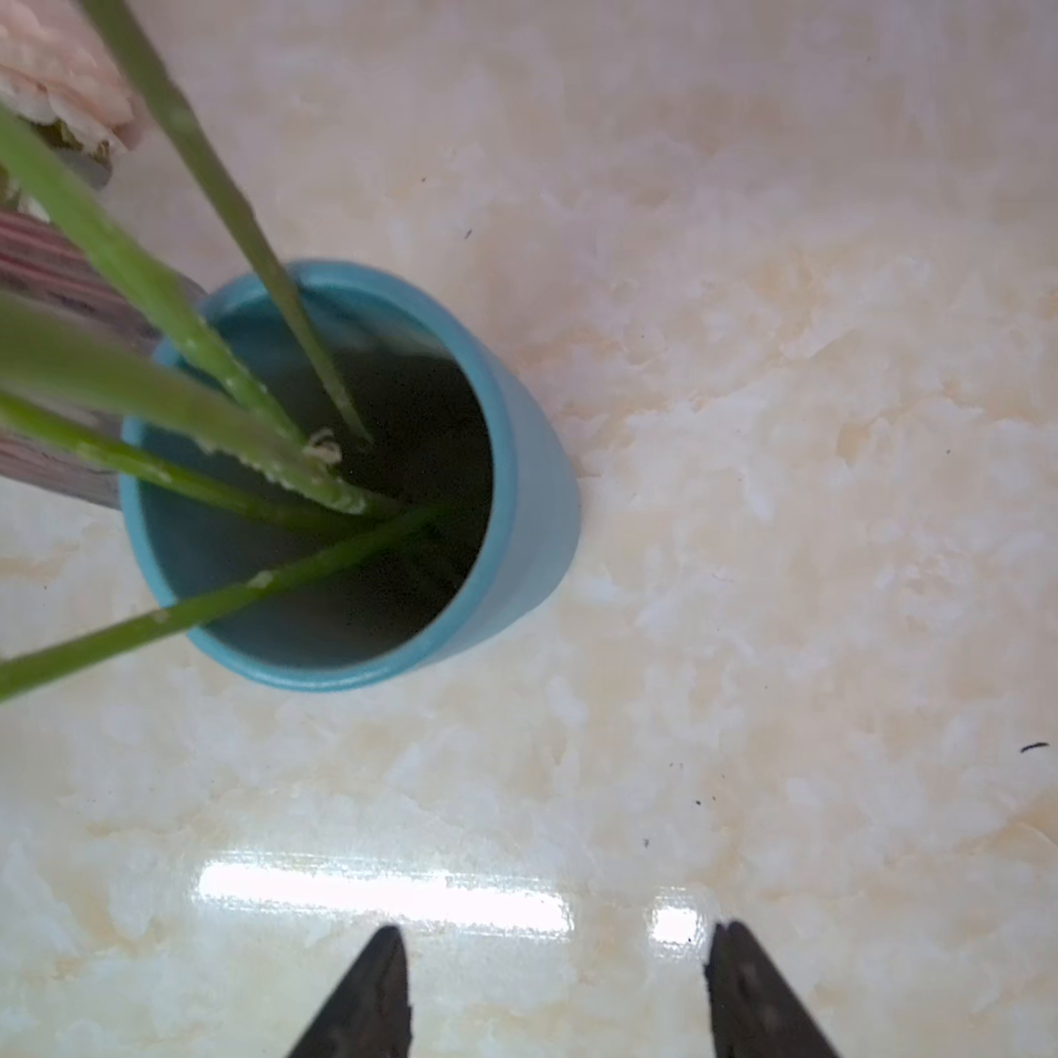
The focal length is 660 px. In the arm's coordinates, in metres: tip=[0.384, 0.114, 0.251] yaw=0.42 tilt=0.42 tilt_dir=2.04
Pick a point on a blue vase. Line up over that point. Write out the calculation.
Blue vase: pixel (505, 474)
Going straight down, the gripper lands at: (558, 673)
Offset right in the image ~ -0.008 m
Offset up in the image ~ 0.069 m
Image right, in the arm's axes = (cos(yaw), sin(yaw)) = (cos(0.42), sin(0.42)) = (0.913, 0.408)
Image up, in the arm's axes = (-sin(yaw), cos(yaw)) = (-0.408, 0.913)
Move = offset right * image right + offset up * image up = -0.008 * (0.913, 0.408) + 0.069 * (-0.408, 0.913) = (-0.035, 0.060) m
New position = tip + move = (0.384, 0.114) + (-0.035, 0.060) = (0.349, 0.174) m
Length of the move = sqrt((-0.035)**2 + 0.060**2) = 0.069 m
Lined up already (within 0.02 m)? 0.069 >= 0.02, so no
